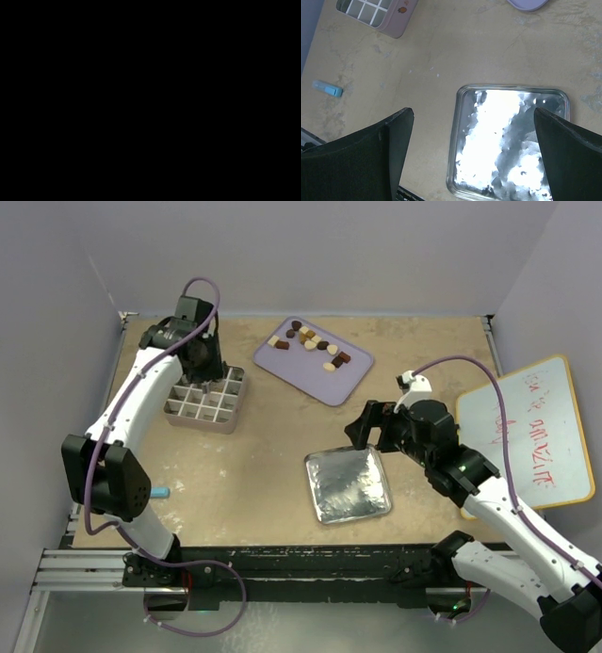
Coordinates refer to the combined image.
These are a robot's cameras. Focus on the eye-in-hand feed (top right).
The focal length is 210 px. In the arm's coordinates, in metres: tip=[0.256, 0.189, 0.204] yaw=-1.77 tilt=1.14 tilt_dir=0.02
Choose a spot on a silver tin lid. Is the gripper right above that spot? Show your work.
Silver tin lid: at (508, 139)
Going straight down, the gripper lands at: (527, 122)
Error right in the image ≈ -0.031 m
Error up in the image ≈ -0.027 m
Image right, in the arm's axes = (cos(yaw), sin(yaw)) = (cos(-1.77), sin(-1.77)) = (-0.198, -0.980)
Image up, in the arm's axes = (-sin(yaw), cos(yaw)) = (0.980, -0.198)
Move = error right * image right + error up * image up = -0.031 * (-0.198, -0.980) + (-0.027) * (0.980, -0.198) = (-0.020, 0.036) m
New position = tip + move = (0.256, 0.189) + (-0.020, 0.036) = (0.236, 0.225) m
Distance to move = sqrt((-0.020)^2 + 0.036^2) = 0.041 m
Lined up (within 0.02 m)? 0.041 >= 0.02, so no
